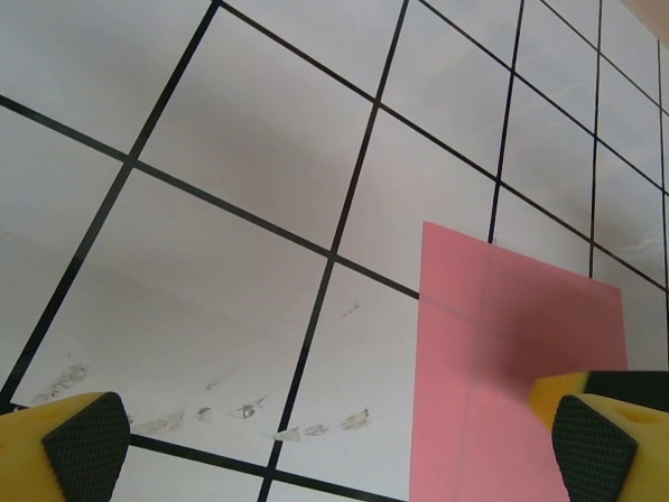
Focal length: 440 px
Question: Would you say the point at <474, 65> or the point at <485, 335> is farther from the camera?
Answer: The point at <474, 65>

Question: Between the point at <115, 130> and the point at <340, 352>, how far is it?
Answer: 138 mm

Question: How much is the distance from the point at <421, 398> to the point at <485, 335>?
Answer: 59 mm

